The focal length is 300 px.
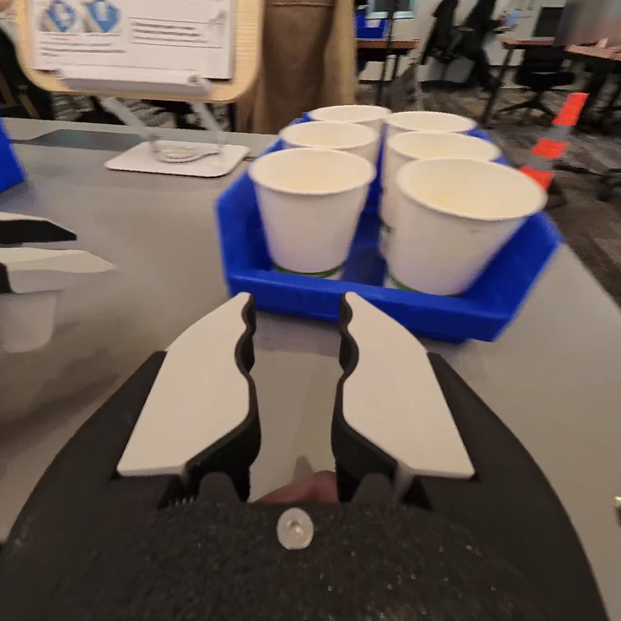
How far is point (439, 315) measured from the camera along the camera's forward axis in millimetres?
218

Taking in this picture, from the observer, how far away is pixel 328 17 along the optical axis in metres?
1.383

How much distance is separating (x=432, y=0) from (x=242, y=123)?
5404 millimetres

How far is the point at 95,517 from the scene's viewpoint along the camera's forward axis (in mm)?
51

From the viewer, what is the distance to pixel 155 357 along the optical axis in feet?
0.287

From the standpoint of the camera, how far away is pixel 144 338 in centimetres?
24.7

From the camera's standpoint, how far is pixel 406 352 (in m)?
0.093

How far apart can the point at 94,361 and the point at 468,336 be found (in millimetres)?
283

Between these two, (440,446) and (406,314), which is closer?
(440,446)

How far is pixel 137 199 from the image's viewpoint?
0.438m

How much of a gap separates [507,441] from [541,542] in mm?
20

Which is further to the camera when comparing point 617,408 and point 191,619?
point 617,408

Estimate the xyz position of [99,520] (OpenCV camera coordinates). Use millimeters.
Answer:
(-37, 37, 51)

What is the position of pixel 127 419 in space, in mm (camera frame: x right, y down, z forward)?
(-43, 26, 69)

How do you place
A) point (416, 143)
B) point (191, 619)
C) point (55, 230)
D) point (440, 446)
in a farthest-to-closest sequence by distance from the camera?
point (416, 143)
point (55, 230)
point (440, 446)
point (191, 619)

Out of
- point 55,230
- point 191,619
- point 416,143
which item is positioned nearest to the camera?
point 191,619

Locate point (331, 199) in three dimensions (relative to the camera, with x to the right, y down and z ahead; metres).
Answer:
(0.013, -0.073, 0.205)

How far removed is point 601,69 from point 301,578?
300.1 cm

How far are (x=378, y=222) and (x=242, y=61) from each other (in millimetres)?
277

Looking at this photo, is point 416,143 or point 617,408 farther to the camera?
point 416,143

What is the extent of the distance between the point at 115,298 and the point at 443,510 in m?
0.312

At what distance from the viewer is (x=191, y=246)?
0.351m

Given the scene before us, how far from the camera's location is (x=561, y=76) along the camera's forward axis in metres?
3.540
